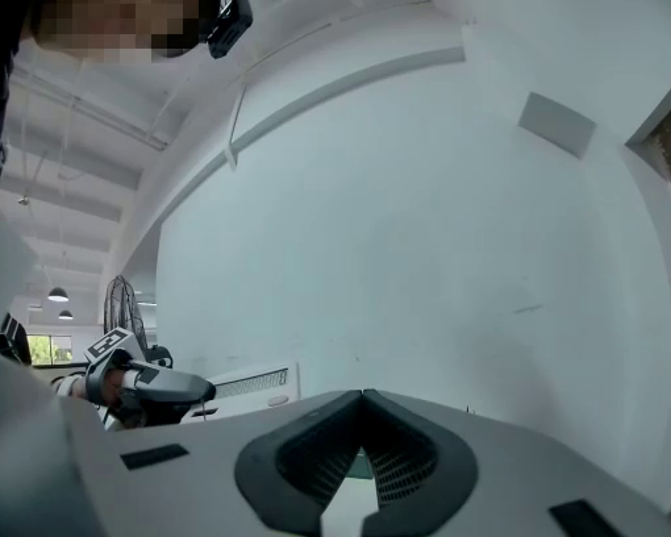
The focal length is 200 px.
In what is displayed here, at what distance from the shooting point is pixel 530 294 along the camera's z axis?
36.0cm

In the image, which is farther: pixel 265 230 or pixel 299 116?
pixel 299 116

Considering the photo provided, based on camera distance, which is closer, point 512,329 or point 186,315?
point 512,329

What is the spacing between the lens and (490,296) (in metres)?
0.411

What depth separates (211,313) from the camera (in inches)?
36.18

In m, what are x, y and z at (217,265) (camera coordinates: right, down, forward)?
(-0.594, -0.027, 0.957)

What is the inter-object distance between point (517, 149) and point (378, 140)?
482 millimetres

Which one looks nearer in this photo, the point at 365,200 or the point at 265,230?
the point at 365,200

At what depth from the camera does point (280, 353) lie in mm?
671

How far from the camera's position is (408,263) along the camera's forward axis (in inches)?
20.94

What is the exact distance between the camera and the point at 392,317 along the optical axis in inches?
20.44

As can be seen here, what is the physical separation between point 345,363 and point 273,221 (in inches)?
24.26

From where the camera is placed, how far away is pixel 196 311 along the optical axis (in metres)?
0.994

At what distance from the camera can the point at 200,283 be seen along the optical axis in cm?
101.5

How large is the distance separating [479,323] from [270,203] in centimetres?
89.0

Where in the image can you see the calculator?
(250, 383)

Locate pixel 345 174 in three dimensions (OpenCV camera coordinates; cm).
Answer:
(2.9, -34.4, 70.2)

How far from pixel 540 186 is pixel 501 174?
4.87 inches
